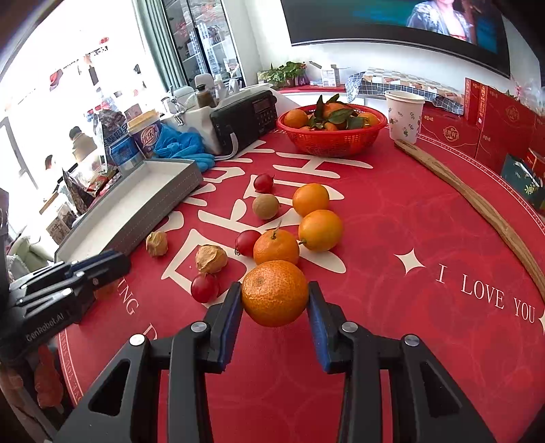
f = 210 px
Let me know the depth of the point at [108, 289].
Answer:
Approximately 19.0 centimeters
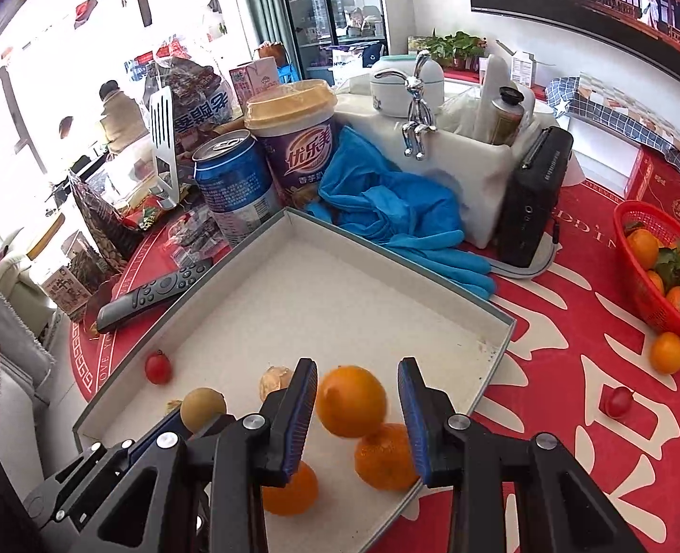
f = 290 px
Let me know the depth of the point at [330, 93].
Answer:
Approximately 21.2 centimeters
